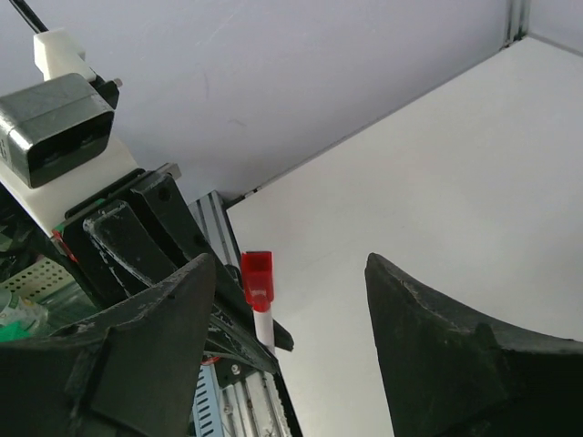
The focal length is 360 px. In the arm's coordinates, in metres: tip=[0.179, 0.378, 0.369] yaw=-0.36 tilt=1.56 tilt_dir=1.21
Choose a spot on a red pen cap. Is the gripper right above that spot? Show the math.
Red pen cap: pixel (256, 263)
Going straight down, the gripper lands at: (407, 408)
Offset right in the image ≈ -0.014 m
Offset up in the image ≈ -0.001 m
Image right, in the arm's axes = (cos(yaw), sin(yaw)) = (cos(-0.36), sin(-0.36)) = (0.936, -0.352)
Image up, in the arm's axes = (-sin(yaw), cos(yaw)) = (0.352, 0.936)
Move = offset right · image right + offset up · image up = -0.014 · (0.936, -0.352) + (-0.001) · (0.352, 0.936) = (-0.013, 0.004) m
New position = tip + move = (0.179, 0.378) + (-0.013, 0.004) = (0.166, 0.382) m
Length of the move = √((-0.013)² + 0.004²) = 0.014 m
Lined up (within 0.02 m)? 0.014 < 0.02, so yes
